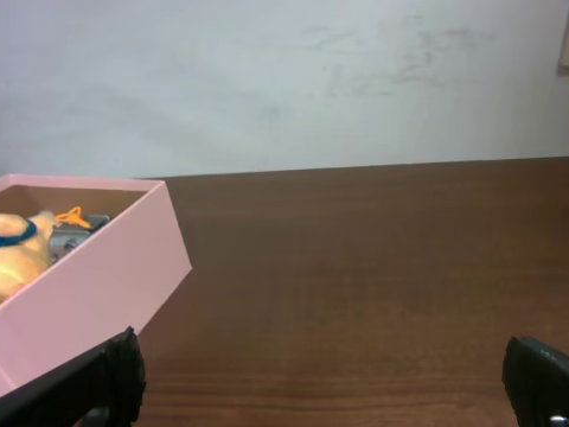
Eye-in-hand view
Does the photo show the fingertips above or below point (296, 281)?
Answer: below
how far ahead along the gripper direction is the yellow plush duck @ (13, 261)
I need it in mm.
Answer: 212 mm
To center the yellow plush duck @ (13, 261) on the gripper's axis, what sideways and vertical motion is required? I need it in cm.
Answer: left: 27.6 cm, then down: 10.7 cm
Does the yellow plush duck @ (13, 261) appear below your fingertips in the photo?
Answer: no
